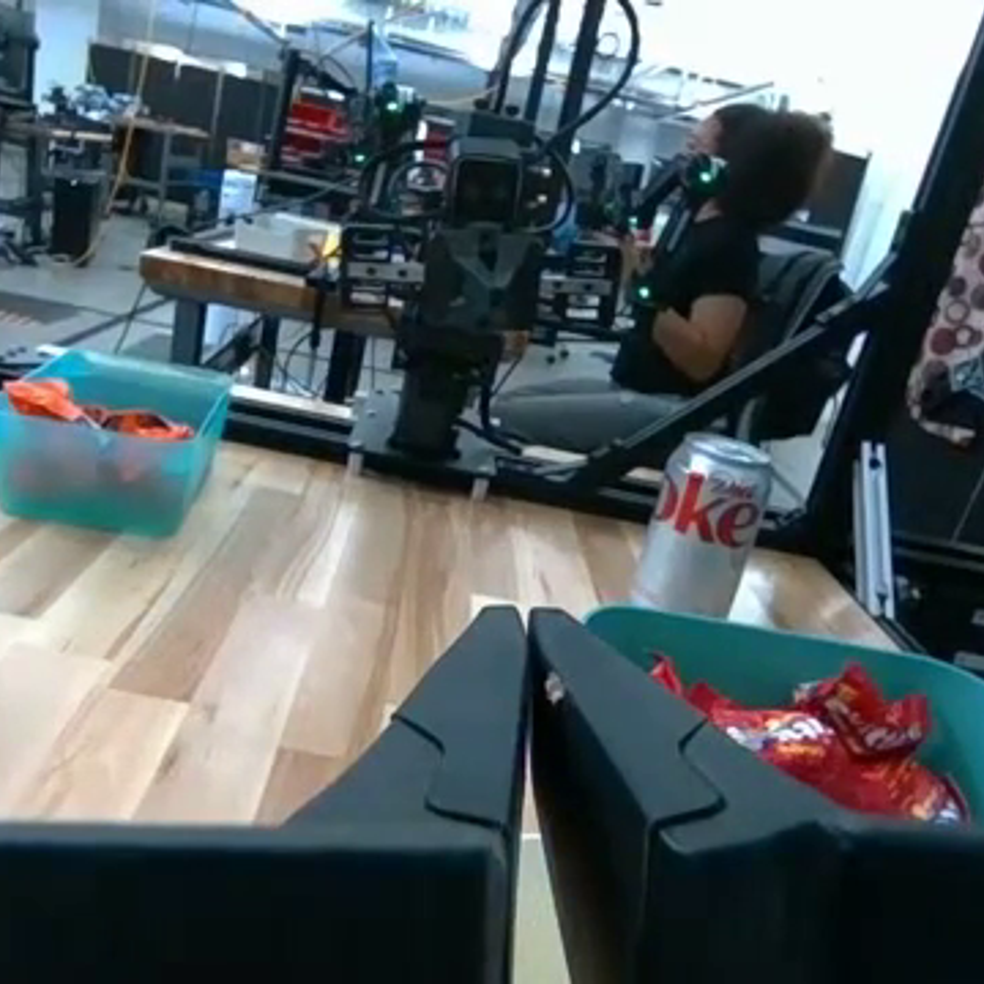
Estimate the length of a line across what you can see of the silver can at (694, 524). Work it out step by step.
True size ~ 6.4 cm
Edges: (653, 512), (752, 541)
Apparent size = sqrt((752 - 653)**2 + (541 - 512)**2) = 103 px
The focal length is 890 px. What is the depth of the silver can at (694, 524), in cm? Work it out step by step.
Distance from the camera = focal length * true size / apparent size = 890 * 6.4 / 103 = 55.3 cm
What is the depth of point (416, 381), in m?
0.748
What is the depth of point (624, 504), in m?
0.777
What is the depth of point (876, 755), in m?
0.371
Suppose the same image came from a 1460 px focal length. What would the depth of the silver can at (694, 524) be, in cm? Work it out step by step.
Distance from the camera = focal length * true size / apparent size = 1460 * 6.4 / 103 = 90.7 cm
